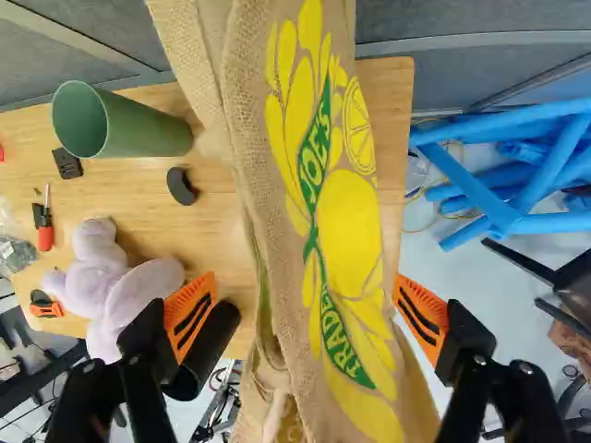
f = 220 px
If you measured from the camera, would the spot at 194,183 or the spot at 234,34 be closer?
spot at 234,34
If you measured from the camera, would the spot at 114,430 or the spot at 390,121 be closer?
spot at 390,121
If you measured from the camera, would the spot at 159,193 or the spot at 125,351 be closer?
spot at 125,351
